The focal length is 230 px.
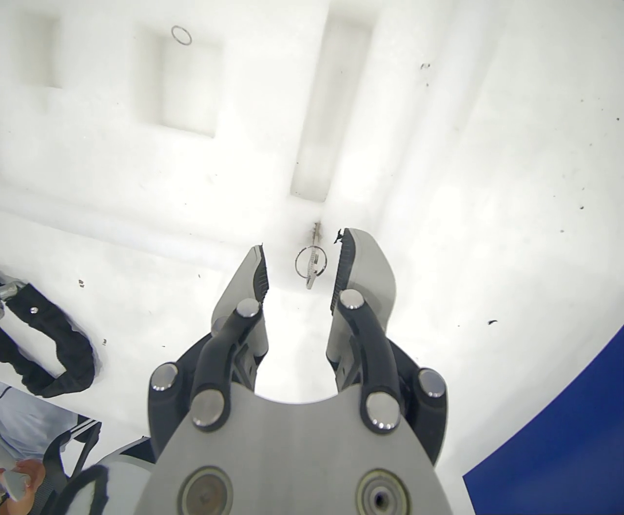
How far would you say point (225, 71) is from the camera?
11.8 centimetres

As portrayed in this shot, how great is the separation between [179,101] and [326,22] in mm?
86

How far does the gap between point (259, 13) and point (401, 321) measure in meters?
0.234

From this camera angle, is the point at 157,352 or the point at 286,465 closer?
the point at 286,465

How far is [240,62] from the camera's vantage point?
116 mm

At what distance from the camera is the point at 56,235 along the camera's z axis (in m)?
0.205

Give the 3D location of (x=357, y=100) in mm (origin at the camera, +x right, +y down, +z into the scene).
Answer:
(27, -77, 118)

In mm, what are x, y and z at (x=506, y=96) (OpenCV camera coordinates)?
(125, -94, 133)

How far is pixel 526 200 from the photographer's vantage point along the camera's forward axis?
157 millimetres

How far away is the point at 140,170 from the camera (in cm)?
14.3

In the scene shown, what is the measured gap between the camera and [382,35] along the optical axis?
105 mm

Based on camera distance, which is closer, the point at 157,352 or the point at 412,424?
the point at 412,424

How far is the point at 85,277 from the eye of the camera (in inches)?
8.76

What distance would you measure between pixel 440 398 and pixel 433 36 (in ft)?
0.490

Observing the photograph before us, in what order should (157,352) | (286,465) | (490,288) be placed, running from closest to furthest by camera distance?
(286,465)
(490,288)
(157,352)

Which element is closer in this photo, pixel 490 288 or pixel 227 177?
pixel 227 177

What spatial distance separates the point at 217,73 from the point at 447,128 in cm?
13.4

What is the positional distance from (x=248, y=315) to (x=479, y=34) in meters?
0.173

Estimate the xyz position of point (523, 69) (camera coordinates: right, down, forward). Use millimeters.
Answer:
(133, -109, 126)

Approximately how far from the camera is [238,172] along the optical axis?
13.8 centimetres

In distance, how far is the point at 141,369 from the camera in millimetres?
273

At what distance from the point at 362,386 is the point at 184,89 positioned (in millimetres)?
160

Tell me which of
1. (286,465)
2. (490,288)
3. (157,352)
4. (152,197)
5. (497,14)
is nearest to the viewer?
(286,465)
